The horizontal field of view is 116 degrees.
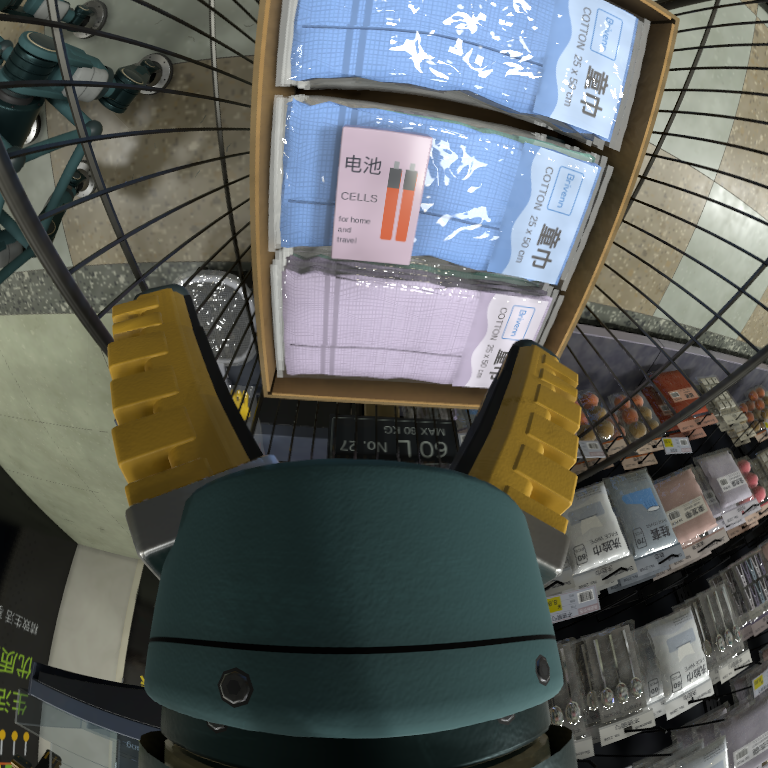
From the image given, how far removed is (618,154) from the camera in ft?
0.78

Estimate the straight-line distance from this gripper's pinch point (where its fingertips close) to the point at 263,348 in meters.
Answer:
0.24

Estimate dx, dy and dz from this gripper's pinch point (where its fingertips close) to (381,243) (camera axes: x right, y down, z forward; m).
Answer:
(0.008, -0.094, 0.147)

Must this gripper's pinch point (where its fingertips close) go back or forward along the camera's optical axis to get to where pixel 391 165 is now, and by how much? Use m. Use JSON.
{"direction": "forward", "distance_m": 0.107}

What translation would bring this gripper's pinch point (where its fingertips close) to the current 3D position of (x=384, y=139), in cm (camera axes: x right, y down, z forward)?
(1.1, -15.0, 9.4)

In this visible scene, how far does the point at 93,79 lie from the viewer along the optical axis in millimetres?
283

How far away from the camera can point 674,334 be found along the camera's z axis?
105.9 cm

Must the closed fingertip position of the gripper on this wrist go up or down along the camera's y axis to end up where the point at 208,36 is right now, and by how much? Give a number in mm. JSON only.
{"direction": "up", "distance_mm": 231}

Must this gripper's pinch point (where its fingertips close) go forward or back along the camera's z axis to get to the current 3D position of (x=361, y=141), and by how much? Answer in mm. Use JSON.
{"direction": "forward", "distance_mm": 94}

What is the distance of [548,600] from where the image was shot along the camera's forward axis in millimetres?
430

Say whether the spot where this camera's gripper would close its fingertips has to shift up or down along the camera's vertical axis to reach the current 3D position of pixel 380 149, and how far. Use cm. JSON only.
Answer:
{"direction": "up", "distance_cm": 14.5}

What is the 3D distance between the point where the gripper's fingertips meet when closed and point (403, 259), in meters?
0.18

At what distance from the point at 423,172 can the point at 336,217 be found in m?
0.07

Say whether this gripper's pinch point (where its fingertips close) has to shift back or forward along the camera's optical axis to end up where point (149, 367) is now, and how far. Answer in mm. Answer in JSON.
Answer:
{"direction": "back", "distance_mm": 46}

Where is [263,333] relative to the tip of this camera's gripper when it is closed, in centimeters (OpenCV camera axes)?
(-9.7, -3.6, 20.5)

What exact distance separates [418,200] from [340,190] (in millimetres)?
55

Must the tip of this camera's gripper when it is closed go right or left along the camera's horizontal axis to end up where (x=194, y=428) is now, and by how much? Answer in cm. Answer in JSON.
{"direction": "left", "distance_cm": 2.5}

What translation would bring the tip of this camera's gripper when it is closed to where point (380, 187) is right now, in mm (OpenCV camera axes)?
(8, -125, 118)

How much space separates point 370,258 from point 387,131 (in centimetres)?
9.6

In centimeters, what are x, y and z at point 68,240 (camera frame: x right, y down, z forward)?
(-86.4, -39.3, 72.9)
